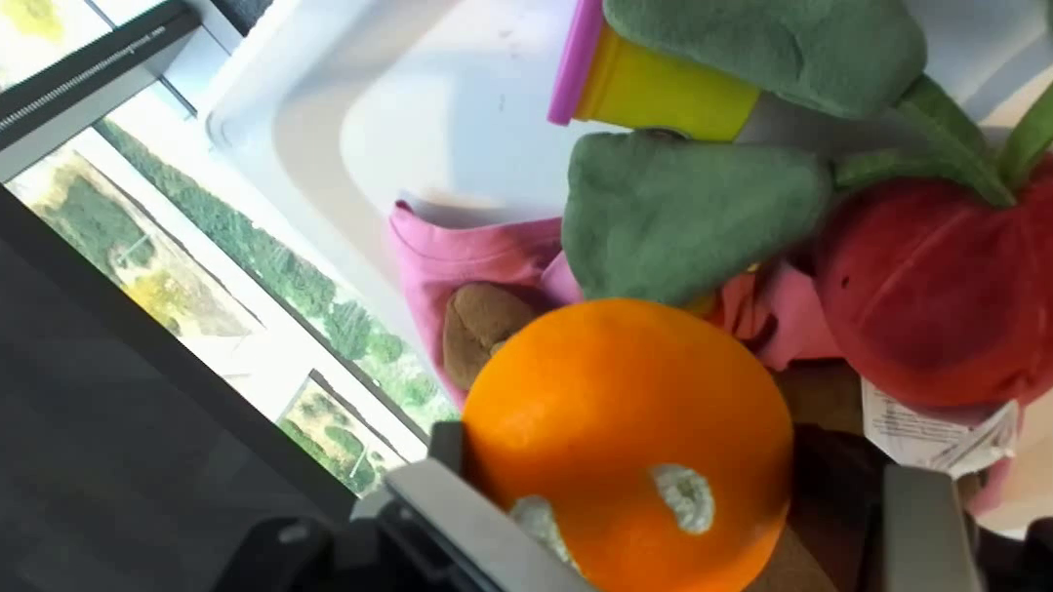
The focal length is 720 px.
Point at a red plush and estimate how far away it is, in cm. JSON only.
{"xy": [964, 284], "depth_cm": 18.2}
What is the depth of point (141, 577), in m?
0.93
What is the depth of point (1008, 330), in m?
0.18
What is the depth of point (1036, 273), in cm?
17.5
